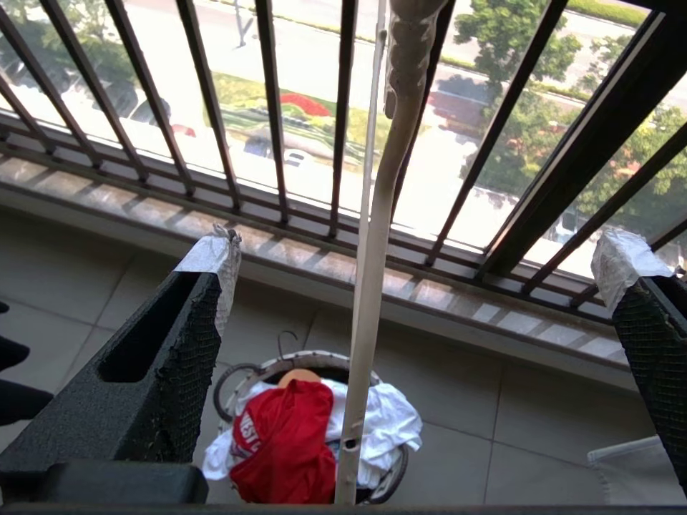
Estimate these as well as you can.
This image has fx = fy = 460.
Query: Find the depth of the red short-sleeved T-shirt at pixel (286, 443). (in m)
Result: 0.877 meters
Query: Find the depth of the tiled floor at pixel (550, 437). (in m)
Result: 1.256 meters
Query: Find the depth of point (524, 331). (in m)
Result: 1.118 meters
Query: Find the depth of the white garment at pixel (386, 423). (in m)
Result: 0.942 meters
